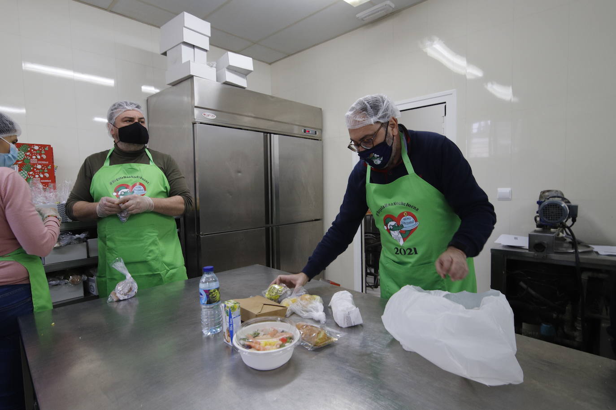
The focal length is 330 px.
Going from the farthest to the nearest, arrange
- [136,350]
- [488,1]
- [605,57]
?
[488,1] > [605,57] > [136,350]

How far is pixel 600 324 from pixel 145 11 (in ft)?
13.9

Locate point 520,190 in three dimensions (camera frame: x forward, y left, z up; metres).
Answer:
(2.56, -1.65, 0.11)

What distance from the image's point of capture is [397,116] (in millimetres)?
1586

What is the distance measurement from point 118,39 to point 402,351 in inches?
139

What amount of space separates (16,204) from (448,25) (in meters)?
3.27

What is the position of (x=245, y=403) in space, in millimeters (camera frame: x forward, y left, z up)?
(793, 151, -477)

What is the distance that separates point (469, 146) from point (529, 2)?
43.9 inches

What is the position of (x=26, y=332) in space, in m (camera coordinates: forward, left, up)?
(1.21, 1.03, -0.46)

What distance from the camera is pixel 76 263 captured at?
2.33 metres

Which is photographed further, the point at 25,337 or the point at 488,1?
the point at 488,1

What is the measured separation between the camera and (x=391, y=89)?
10.9ft

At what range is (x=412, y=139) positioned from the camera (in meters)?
1.51

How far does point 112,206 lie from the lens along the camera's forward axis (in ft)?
5.93

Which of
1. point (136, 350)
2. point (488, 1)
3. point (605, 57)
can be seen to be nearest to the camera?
point (136, 350)

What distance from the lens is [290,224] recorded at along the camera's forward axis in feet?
12.0

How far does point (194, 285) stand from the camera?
5.67 feet

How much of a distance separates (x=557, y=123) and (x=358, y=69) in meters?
1.95

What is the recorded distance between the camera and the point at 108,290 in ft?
6.36

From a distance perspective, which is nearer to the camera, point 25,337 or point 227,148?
point 25,337

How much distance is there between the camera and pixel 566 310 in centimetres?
211

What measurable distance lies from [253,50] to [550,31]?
3015mm

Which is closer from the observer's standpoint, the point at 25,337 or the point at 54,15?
the point at 25,337
